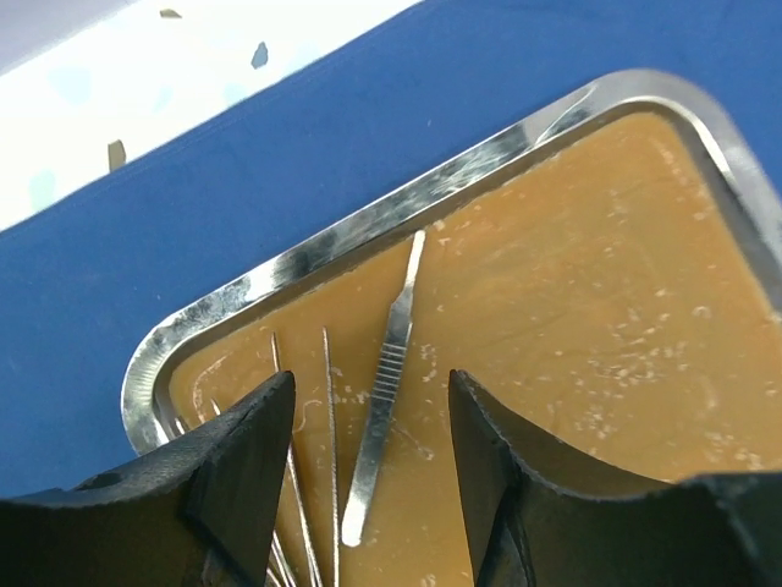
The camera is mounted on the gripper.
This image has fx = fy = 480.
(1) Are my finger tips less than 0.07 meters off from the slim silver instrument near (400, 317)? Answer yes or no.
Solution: Yes
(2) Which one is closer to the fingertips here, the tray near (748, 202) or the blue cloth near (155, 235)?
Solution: The blue cloth
